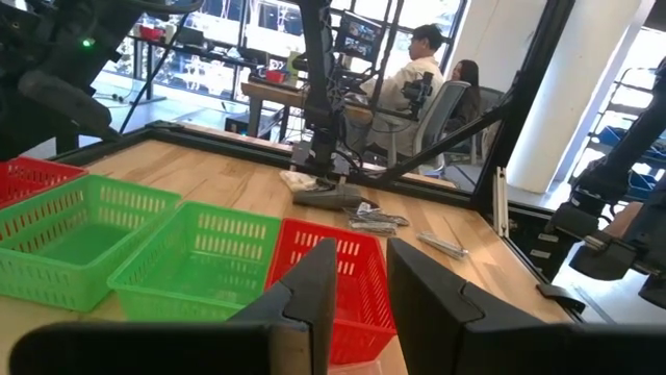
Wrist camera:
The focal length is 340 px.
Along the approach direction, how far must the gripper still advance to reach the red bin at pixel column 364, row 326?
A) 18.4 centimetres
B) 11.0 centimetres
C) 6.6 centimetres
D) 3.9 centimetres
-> B
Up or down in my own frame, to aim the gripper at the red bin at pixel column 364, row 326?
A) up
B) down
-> B
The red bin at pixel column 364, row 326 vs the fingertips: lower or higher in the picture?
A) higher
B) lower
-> B
